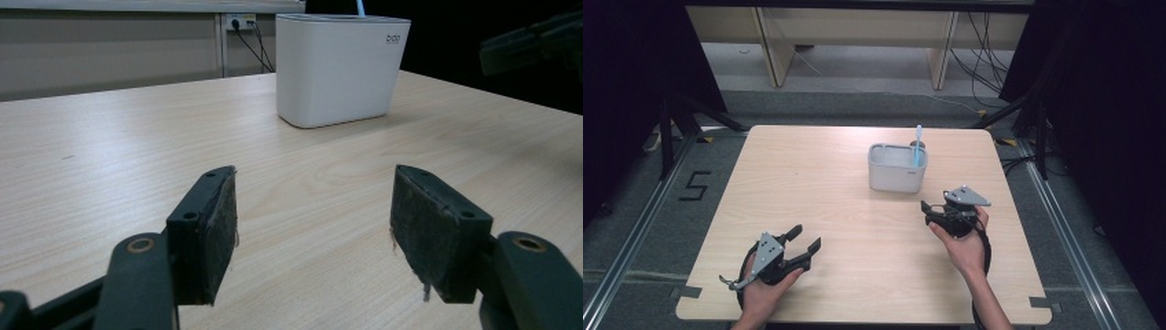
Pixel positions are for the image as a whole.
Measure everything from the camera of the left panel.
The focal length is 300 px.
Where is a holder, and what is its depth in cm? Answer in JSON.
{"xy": [337, 70], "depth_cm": 31.1}
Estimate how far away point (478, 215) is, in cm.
6.9
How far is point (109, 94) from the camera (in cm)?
41.1
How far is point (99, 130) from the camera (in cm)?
30.7
